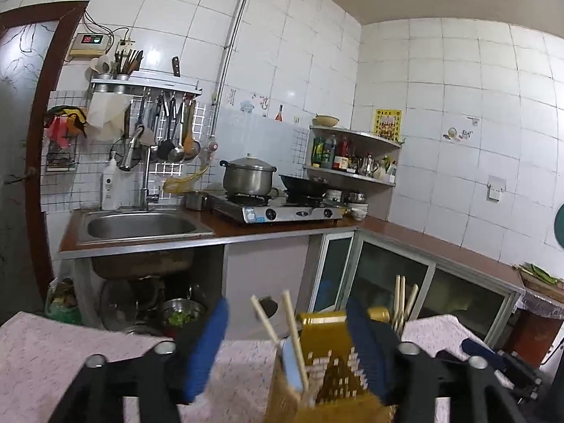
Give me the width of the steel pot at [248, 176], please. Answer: 234 mm
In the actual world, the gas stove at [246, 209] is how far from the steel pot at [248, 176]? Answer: 198 mm
